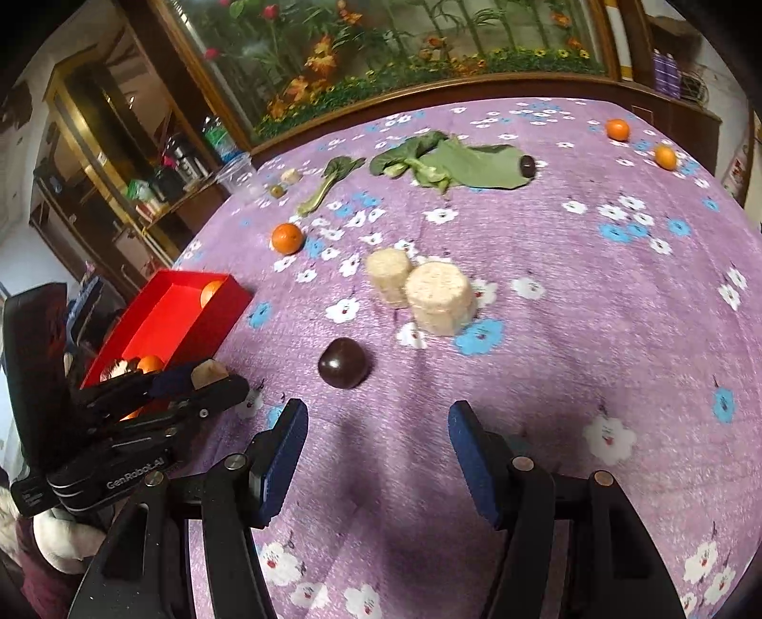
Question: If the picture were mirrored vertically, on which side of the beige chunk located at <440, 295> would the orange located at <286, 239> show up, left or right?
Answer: left

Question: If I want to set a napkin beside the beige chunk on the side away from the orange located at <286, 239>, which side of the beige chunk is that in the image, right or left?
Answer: right

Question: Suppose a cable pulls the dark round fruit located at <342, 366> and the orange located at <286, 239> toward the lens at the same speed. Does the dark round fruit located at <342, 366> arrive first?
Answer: yes

